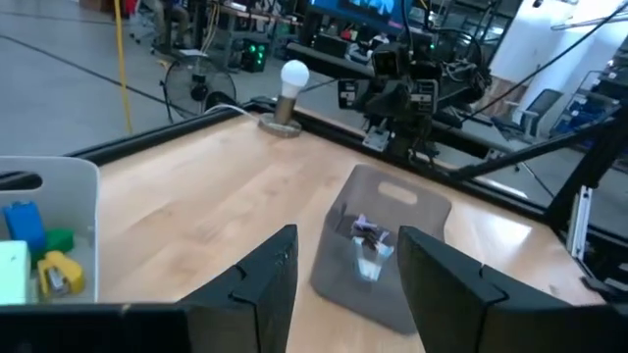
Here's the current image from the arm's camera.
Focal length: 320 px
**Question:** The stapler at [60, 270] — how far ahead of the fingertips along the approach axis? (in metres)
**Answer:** 0.110 m

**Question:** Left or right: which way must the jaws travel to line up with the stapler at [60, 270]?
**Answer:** left

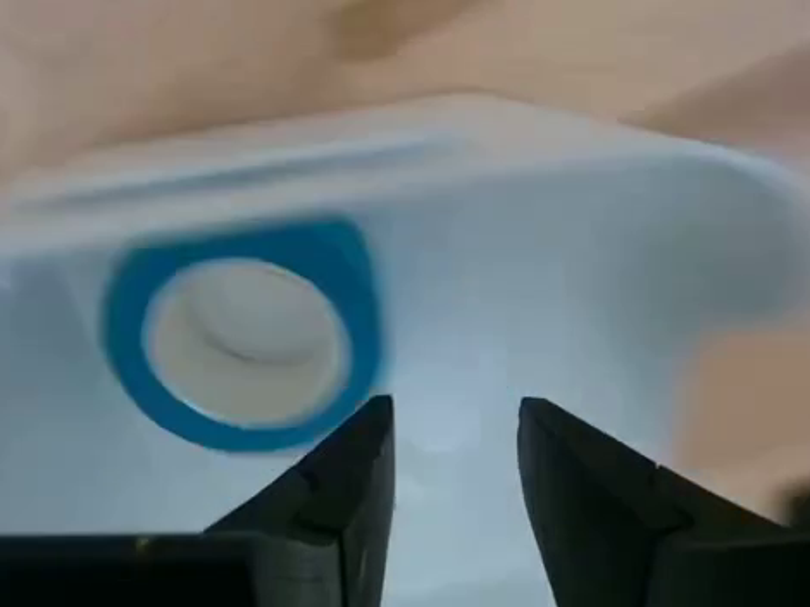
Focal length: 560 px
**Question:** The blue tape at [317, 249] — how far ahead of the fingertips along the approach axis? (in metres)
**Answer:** 0.041 m

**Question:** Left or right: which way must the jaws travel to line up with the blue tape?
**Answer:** left

